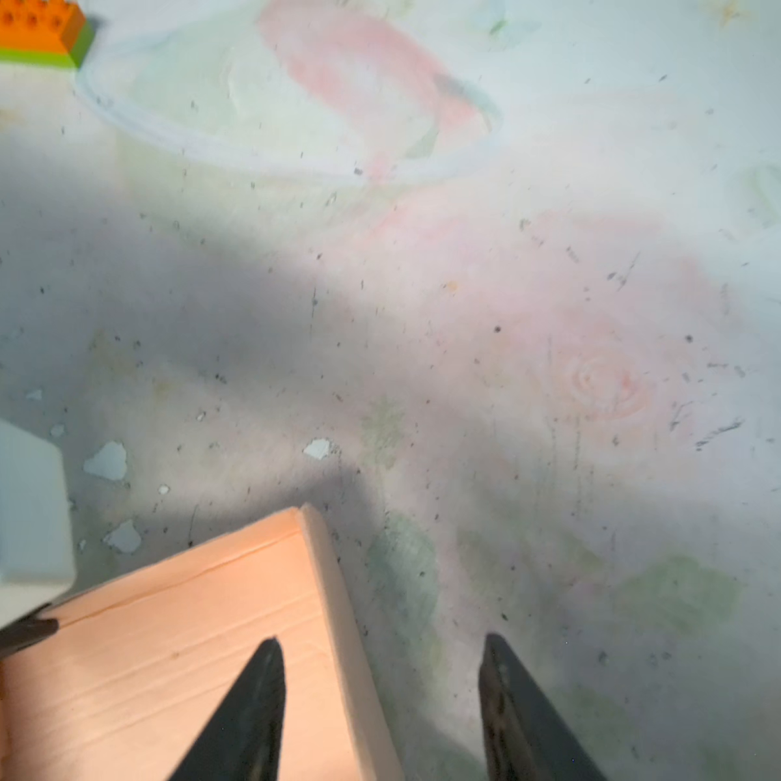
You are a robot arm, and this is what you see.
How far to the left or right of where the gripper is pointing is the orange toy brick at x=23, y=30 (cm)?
21.4 centimeters to the left
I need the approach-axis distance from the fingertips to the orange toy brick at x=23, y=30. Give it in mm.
approx. 284 millimeters
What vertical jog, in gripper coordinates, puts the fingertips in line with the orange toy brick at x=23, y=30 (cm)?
16.1 centimeters up
